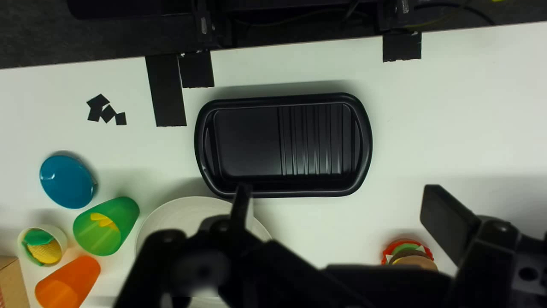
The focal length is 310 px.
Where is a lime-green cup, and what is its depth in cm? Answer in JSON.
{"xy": [103, 225], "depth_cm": 47.0}
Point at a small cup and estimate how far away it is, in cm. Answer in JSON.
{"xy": [60, 238], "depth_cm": 54.4}
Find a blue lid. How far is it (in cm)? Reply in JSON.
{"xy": [65, 176], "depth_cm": 53.2}
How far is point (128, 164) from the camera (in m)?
0.519
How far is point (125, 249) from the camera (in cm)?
56.9
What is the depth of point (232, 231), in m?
0.113
